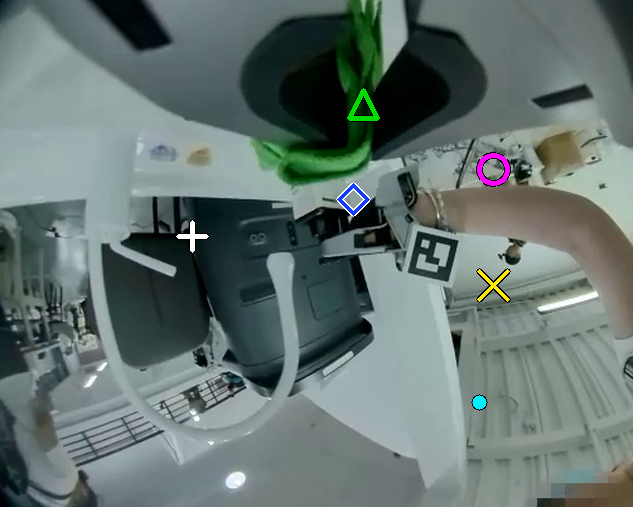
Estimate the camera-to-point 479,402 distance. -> 1196 millimeters.
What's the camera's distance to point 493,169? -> 554 millimeters.
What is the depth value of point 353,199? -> 725 millimeters.
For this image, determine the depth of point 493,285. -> 2487 millimeters.
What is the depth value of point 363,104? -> 83 millimeters.
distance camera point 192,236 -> 621 millimeters.
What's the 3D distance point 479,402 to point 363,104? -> 2531 millimeters.
